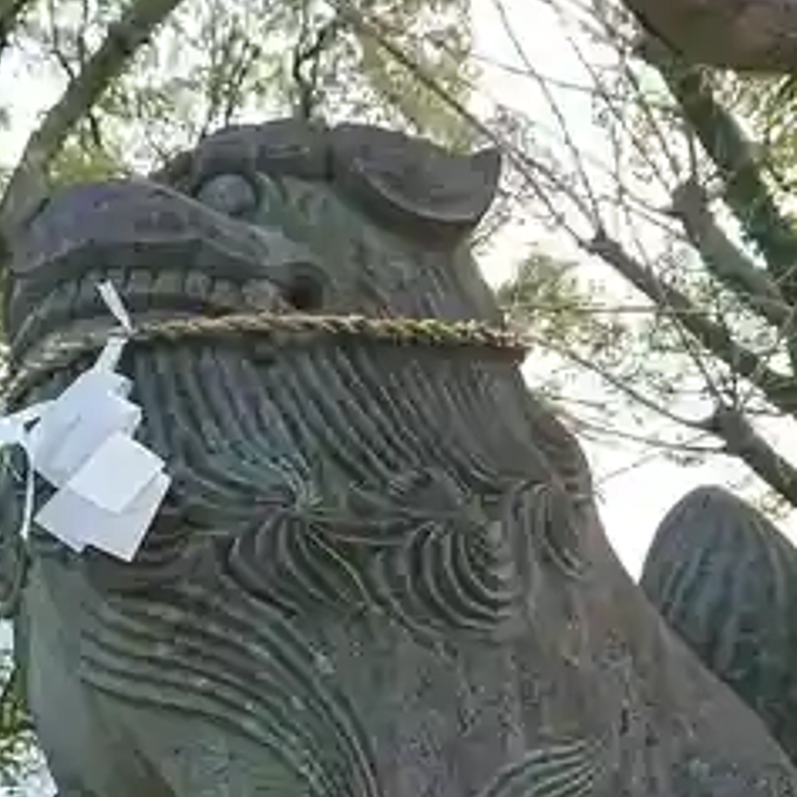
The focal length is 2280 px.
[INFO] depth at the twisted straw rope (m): 1.99
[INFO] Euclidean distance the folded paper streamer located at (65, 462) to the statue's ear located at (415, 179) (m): 0.42
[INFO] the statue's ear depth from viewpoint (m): 2.09
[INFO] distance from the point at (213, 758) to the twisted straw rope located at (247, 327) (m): 0.38
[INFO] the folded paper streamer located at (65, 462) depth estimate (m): 1.97
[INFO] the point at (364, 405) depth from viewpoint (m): 2.04
